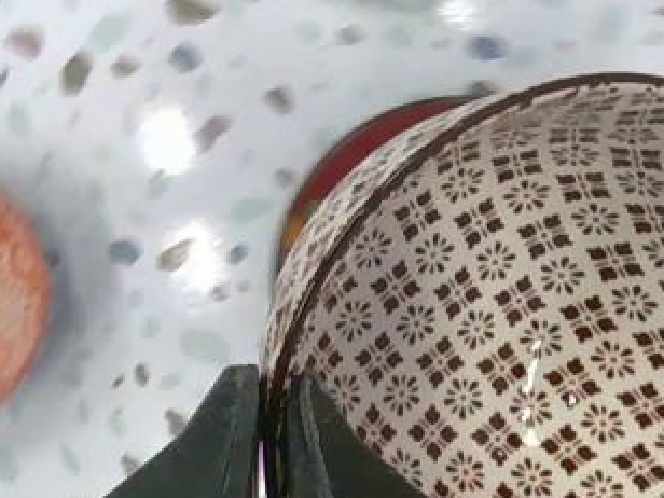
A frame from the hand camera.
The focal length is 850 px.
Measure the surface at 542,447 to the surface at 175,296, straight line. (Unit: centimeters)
24.6 centimeters

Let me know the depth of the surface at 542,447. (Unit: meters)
0.192 meters

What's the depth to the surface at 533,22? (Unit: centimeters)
39.9 centimeters

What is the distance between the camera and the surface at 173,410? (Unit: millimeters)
397 millimeters

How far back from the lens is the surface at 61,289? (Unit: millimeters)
413 millimeters

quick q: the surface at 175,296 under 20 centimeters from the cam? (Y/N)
N

